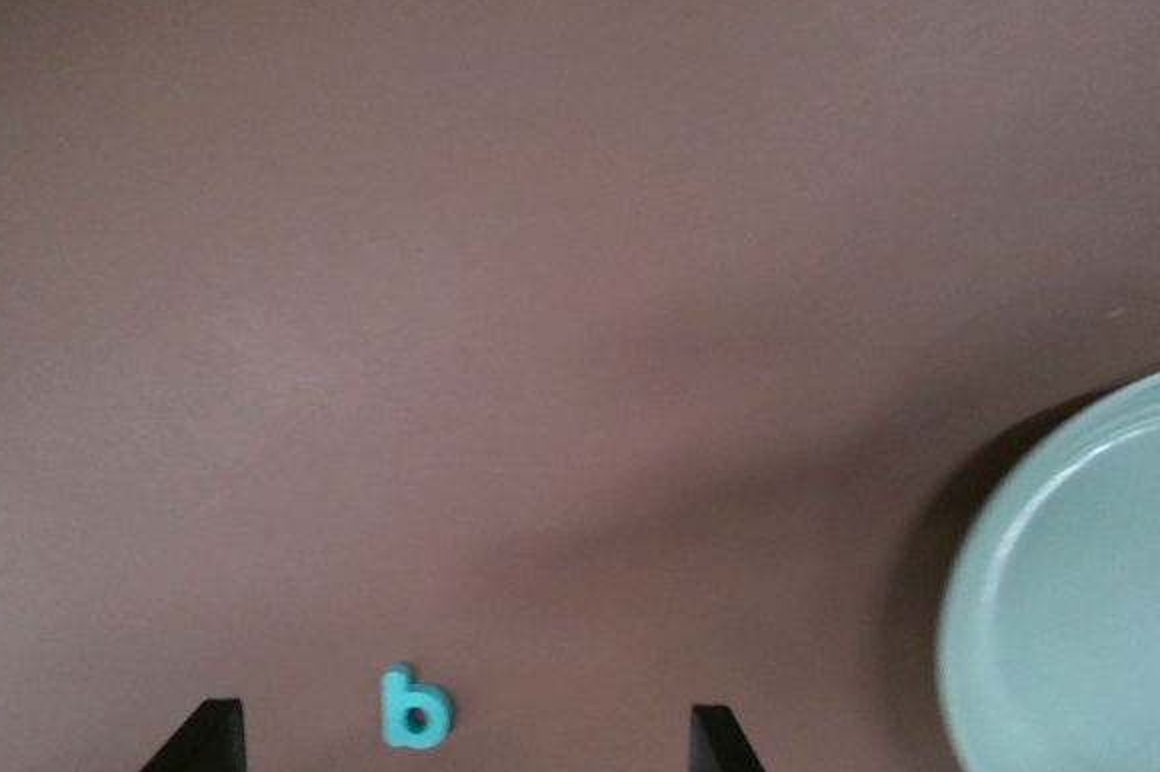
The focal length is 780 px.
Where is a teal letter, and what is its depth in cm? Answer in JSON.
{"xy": [415, 709], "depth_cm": 30.8}
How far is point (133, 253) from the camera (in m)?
0.288
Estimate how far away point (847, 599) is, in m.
0.286
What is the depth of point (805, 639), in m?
0.290
